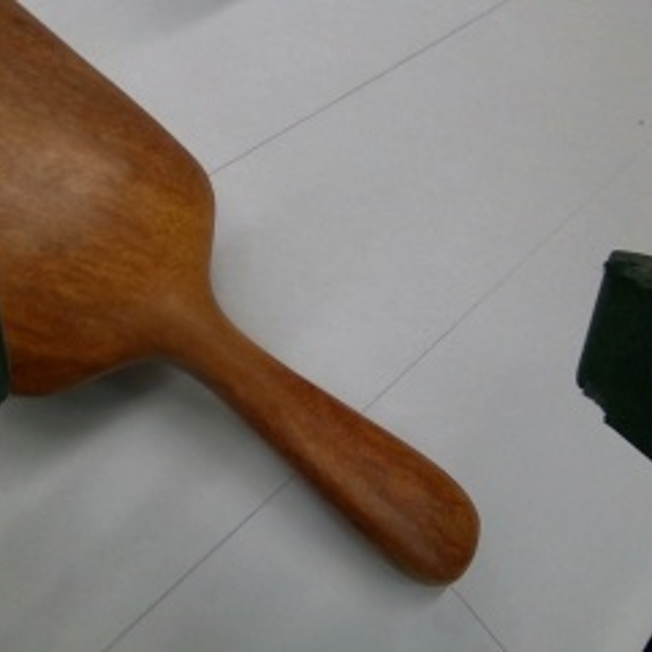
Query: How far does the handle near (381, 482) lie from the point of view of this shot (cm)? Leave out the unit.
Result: 15.5
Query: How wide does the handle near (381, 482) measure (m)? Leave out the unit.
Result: 0.022
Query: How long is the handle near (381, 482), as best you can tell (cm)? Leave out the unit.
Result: 9.8
